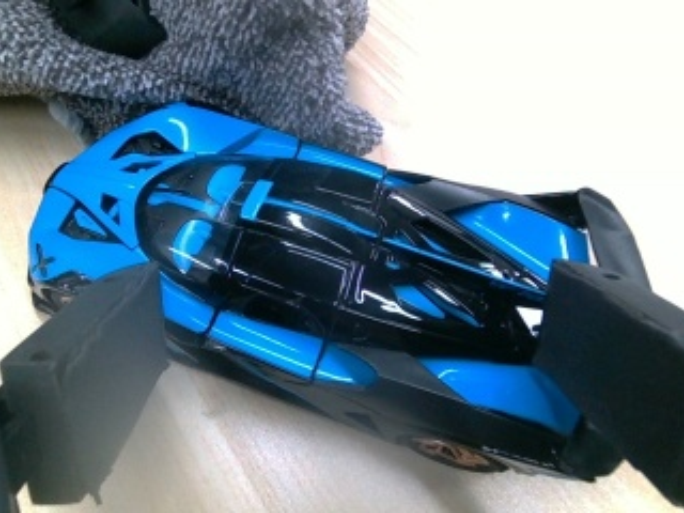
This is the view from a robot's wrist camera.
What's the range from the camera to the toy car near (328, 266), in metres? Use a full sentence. The toy car near (328, 266) appears at a camera distance of 0.098 metres.
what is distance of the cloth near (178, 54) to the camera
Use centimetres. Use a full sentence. The estimated depth of the cloth near (178, 54) from the camera is 12.3 centimetres.
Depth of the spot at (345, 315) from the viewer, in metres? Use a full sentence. The spot at (345, 315) lies at roughly 0.096 metres from the camera.
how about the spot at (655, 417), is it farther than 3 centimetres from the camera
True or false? True.
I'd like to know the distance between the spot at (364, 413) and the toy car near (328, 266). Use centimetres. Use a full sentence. Measured point to point, the spot at (364, 413) and the toy car near (328, 266) are 3.2 centimetres apart.
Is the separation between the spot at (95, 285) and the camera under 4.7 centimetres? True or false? False.
